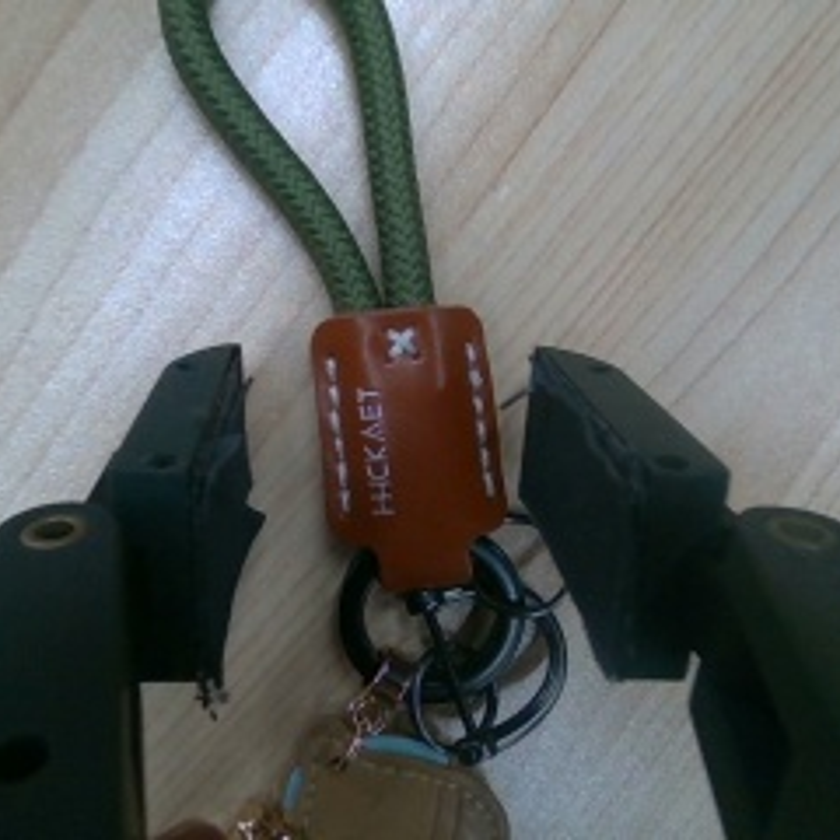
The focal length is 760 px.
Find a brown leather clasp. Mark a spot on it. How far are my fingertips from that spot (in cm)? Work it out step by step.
Where the fingertips would meet: pixel (407, 433), depth ≈ 11.2 cm
Brown leather clasp: pixel (404, 386), depth ≈ 9.4 cm
Forward = object depth - fingertip depth = 9.4 - 11.2 = -1.8 cm
Right of the fingertips ≈ -0.2 cm
Down from the fingertips ≈ -0.6 cm
Total distance = sqrt(forward^2 + right^2 + down^2) = sqrt((-1.8)^2 + (-0.2)^2 + (-0.6)^2) = 1.9 cm
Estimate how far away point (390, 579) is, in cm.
9.8
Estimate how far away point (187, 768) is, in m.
0.12
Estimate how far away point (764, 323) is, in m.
0.12
